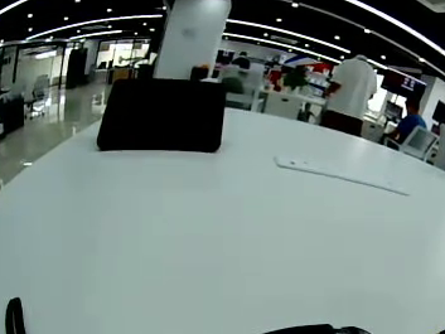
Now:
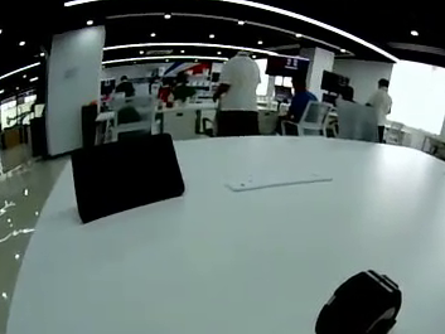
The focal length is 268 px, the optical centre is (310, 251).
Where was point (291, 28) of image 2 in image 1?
[415, 50]
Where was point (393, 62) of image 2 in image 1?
out of view
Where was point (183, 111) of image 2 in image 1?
[289, 98]
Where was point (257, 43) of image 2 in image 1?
[380, 57]
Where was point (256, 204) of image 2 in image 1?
[292, 186]
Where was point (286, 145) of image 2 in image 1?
[366, 147]
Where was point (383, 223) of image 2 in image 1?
out of view
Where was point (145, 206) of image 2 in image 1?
[170, 151]
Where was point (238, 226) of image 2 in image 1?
[250, 200]
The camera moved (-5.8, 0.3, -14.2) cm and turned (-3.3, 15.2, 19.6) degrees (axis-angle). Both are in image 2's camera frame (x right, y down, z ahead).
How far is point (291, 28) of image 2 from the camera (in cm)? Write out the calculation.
Match in image 1: (415, 50)
Lens distortion: too large to triangulate
Depth ≈ 443.8 cm
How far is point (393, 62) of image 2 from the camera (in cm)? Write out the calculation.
Match in image 1: out of view, so can't triangulate
Depth ≈ 552.0 cm
